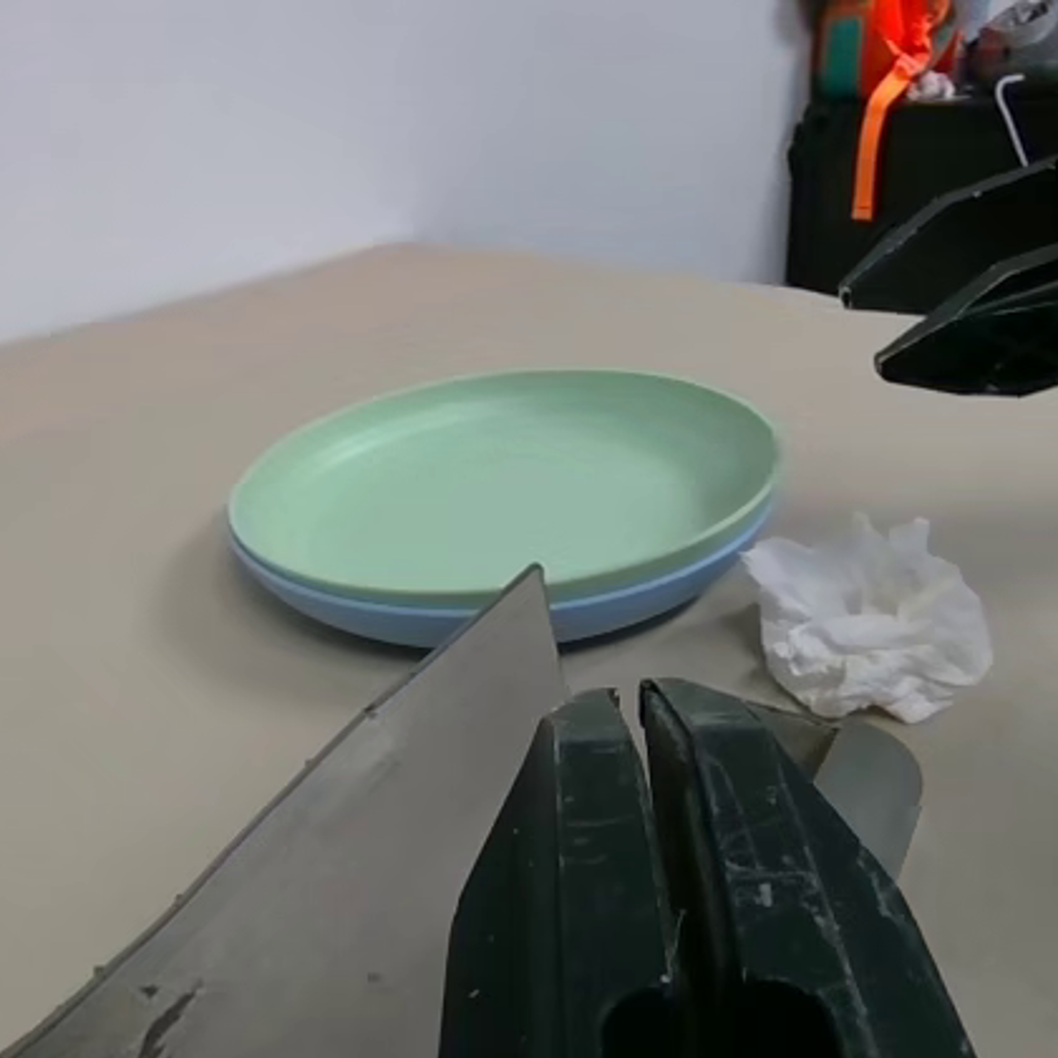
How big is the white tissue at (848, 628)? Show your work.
Real span ≈ 5.2 cm
Edges: (764, 652), (972, 594)
Span in pixels = √((972 - 764)² + (652 - 594)²) = 216 px
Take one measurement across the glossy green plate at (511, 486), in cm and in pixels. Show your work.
Real span ≈ 18.1 cm
Edges: (229, 502), (775, 472)
Span in pixels = √((775 - 229)² + (502 - 472)²) = 547 px
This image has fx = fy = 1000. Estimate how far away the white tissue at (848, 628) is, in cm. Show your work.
Depth = focal length × real span / span in pixels = 1000 × 5.2 / 216 = 24.1 cm
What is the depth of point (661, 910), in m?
0.07
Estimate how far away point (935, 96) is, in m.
1.11
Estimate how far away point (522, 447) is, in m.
0.41
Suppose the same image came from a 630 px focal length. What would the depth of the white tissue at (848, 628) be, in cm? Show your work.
Depth = focal length × real span / span in pixels = 630 × 5.2 / 216 = 15.2 cm
